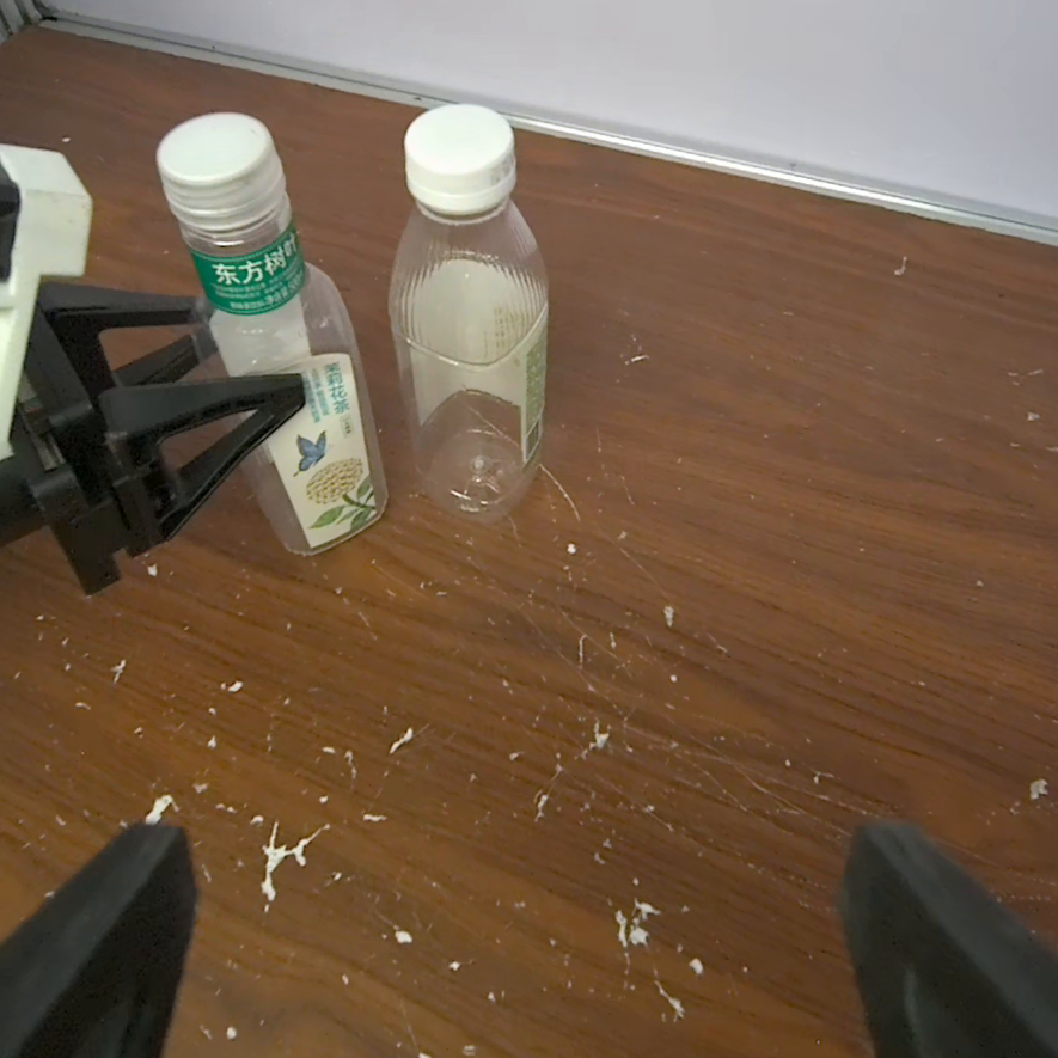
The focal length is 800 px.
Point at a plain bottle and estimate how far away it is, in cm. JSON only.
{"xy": [470, 268], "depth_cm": 31.6}
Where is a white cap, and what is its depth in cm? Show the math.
Pixel: (462, 139)
Edges: (456, 104), (464, 215)
Apparent size = sqrt((464 - 456)^2 + (215 - 104)^2) = 111 px
True size: about 4.4 cm
Distance = focal length * true size / apparent size = 800 * 4.4 / 111 = 31.7 cm
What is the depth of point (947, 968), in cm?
7.5
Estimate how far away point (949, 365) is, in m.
0.516
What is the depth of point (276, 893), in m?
0.330
